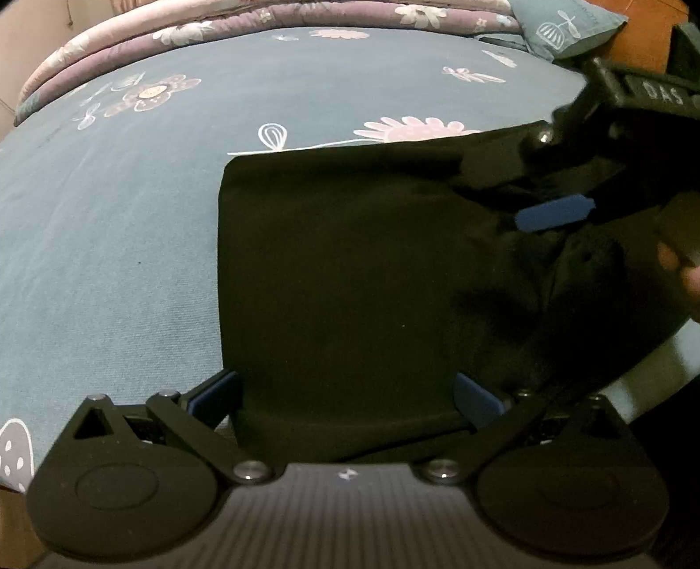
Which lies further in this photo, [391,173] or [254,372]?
[391,173]

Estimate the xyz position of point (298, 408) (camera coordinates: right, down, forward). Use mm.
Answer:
(-23, 56, 140)

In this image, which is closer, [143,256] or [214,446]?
[214,446]

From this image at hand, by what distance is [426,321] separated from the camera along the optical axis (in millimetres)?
167

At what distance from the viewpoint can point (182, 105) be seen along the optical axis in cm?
36.1

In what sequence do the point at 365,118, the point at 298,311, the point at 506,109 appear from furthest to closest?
the point at 506,109 → the point at 365,118 → the point at 298,311

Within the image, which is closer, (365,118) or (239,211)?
(239,211)

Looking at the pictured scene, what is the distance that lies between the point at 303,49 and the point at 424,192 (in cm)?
54.0

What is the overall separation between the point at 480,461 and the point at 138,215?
272 mm

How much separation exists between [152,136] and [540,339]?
16.59 inches

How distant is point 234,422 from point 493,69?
2.382 feet

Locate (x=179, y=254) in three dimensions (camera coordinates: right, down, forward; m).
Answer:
(-0.113, -0.021, 0.197)

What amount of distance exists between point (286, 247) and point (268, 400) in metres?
0.087

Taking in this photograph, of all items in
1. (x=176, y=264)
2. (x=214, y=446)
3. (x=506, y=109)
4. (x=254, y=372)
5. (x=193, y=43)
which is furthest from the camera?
(x=193, y=43)

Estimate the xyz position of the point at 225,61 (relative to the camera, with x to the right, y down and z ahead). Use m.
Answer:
(-0.244, -0.444, 0.506)

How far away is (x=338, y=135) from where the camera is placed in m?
0.290

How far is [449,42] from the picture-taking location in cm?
67.5

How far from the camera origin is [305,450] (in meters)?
0.126

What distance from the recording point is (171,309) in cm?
17.2

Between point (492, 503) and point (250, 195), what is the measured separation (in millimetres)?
212

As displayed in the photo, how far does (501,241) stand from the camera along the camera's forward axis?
0.196m

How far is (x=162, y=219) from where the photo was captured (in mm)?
217

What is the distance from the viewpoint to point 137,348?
0.515 ft
